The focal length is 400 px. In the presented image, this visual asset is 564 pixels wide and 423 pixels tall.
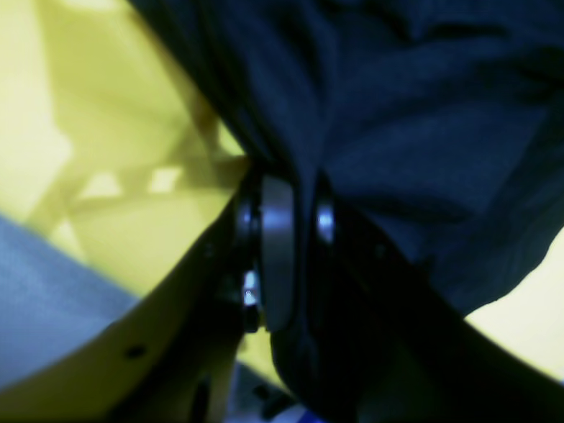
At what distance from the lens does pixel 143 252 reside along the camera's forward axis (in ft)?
0.450

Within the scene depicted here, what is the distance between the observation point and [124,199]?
0.124 meters

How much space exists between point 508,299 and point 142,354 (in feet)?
0.723

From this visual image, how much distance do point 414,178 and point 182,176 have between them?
7.8 cm

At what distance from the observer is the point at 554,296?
0.756ft

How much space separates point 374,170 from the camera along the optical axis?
13.2cm

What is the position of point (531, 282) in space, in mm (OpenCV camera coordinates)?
(137, 39, 213)

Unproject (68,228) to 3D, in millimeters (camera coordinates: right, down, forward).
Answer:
(-67, 5, 125)

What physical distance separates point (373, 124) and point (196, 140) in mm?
58

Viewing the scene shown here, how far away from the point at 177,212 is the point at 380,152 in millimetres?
71

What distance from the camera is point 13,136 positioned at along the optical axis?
0.106m

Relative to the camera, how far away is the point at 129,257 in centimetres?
13.7

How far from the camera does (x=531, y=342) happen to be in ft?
0.845

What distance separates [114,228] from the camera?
5.08 inches

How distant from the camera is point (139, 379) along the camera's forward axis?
51mm

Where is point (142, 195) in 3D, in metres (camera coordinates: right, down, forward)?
(-0.044, -0.005, 0.125)
